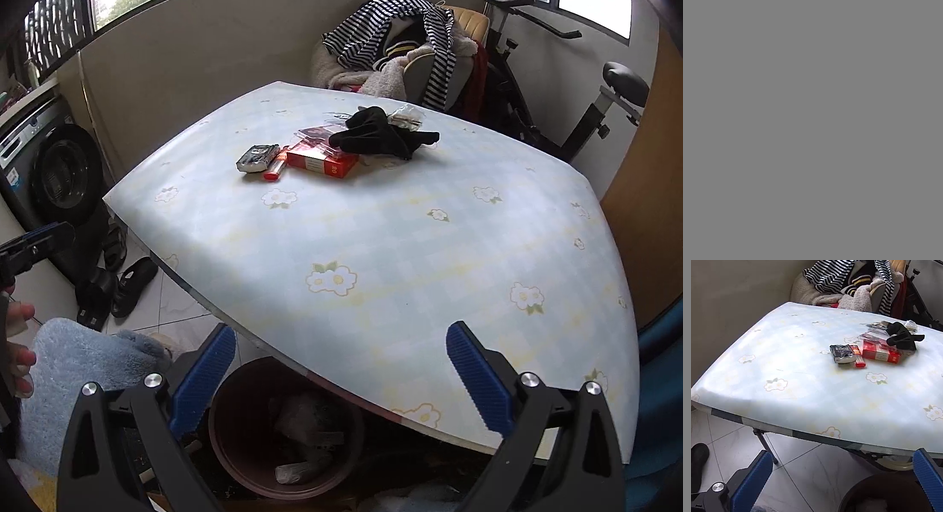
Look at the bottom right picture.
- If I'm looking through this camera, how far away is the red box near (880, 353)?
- The camera is separated from the red box near (880, 353) by 372 mm.
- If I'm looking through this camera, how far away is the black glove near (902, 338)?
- The camera is separated from the black glove near (902, 338) by 380 mm.
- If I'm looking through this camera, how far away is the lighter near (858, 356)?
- The camera is separated from the lighter near (858, 356) by 378 mm.
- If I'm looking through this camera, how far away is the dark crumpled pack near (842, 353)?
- The camera is separated from the dark crumpled pack near (842, 353) by 369 mm.
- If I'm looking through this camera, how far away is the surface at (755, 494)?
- The camera is separated from the surface at (755, 494) by 79 mm.
